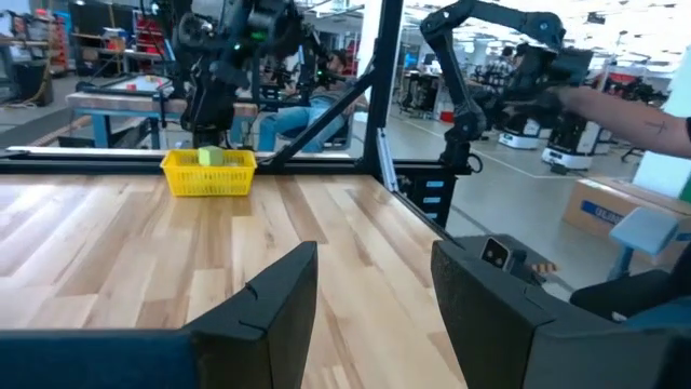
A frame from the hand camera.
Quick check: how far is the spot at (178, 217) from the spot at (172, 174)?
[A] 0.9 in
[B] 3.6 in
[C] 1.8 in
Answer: [B] 3.6 in
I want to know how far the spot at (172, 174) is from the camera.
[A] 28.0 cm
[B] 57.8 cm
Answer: [B] 57.8 cm
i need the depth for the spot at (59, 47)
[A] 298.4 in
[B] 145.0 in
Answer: [B] 145.0 in
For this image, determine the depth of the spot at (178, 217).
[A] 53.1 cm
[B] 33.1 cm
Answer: [A] 53.1 cm
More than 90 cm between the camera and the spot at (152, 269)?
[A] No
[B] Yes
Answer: [A] No
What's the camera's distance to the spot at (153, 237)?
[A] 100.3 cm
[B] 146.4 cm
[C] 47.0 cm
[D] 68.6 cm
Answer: [C] 47.0 cm
